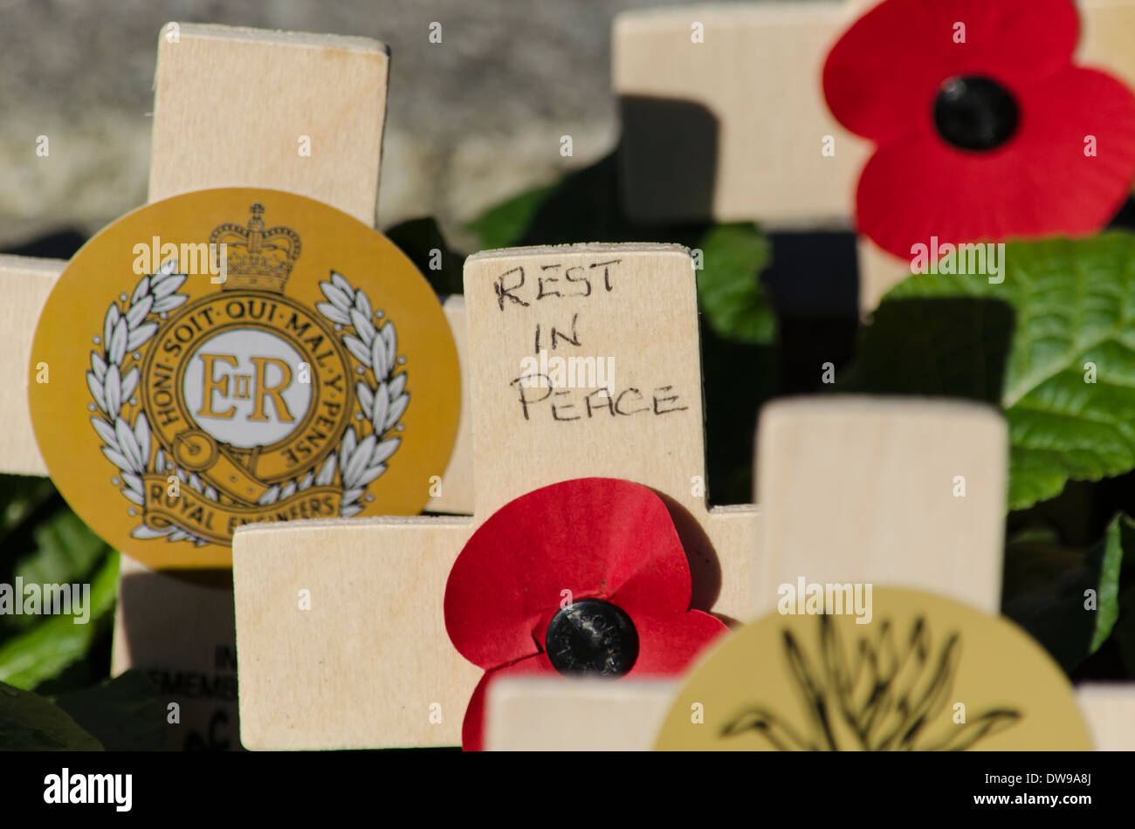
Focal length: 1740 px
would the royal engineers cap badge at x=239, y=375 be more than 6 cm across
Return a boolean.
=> false
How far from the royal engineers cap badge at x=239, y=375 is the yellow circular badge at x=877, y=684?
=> 5.3 cm
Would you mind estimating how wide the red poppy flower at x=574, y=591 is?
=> 1.6 cm
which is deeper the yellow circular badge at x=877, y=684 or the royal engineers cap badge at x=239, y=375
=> the royal engineers cap badge
